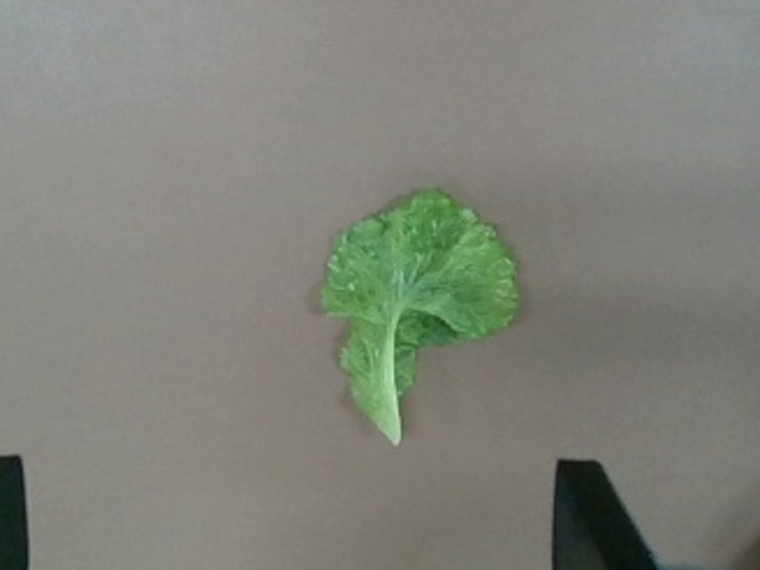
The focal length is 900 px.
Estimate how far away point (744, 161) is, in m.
0.628
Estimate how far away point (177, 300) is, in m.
0.626
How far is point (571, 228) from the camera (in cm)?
63.0
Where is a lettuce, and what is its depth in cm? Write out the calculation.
Location: (422, 276)
Opposite edges: (344, 365), (478, 220)
Size in pixels = sqrt((478 - 344)^2 + (365 - 220)^2) = 197 px
Actual size ≈ 13.7 cm
Depth = focal length * actual size / size in pixels = 900 * 13.7 / 197 = 62.6 cm
